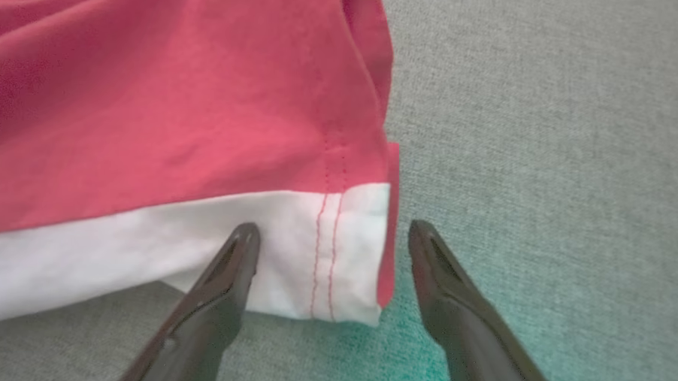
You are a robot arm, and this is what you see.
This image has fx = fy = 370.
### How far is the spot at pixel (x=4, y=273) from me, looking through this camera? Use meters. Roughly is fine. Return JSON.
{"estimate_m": 0.09}

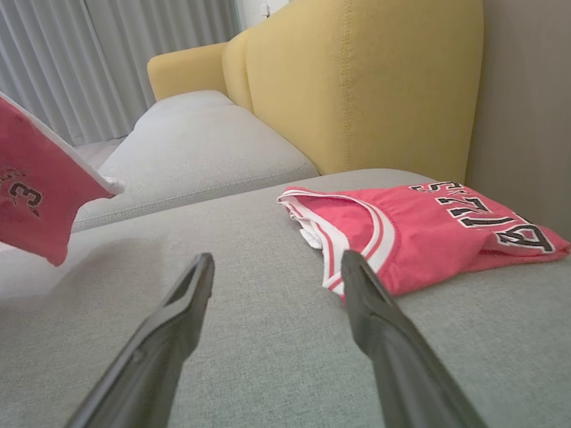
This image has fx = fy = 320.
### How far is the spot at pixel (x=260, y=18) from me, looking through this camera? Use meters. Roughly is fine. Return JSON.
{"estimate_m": 2.32}

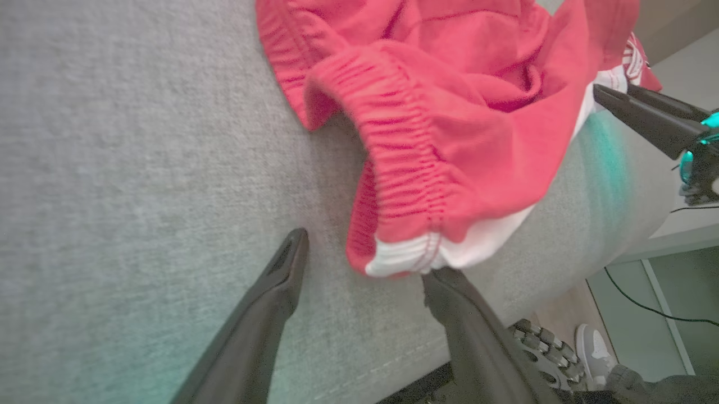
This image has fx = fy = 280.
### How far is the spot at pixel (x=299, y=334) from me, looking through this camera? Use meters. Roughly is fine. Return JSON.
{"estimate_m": 0.10}

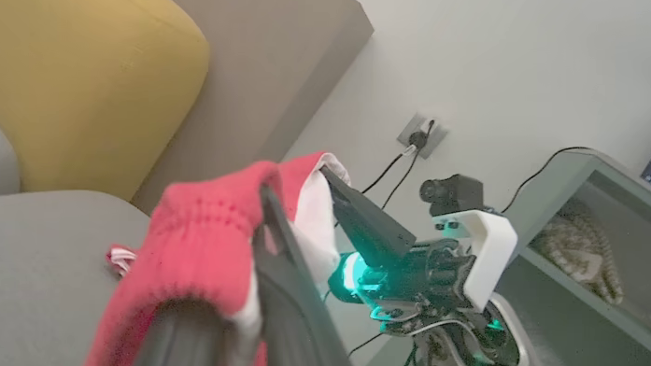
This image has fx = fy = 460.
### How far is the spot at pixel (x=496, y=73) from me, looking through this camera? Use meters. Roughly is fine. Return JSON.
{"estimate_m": 1.09}

